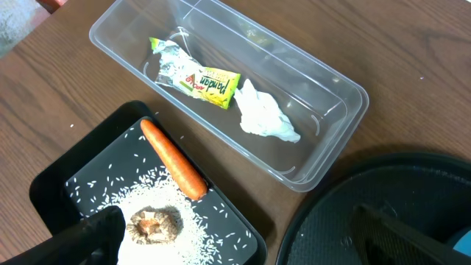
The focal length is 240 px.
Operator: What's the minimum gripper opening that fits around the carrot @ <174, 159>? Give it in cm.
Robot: 2.8 centimetres
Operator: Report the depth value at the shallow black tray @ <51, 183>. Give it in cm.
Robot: 33.2 centimetres
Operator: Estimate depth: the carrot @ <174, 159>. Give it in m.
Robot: 0.322 metres
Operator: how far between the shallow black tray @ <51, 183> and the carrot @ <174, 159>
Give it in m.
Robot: 0.179 metres
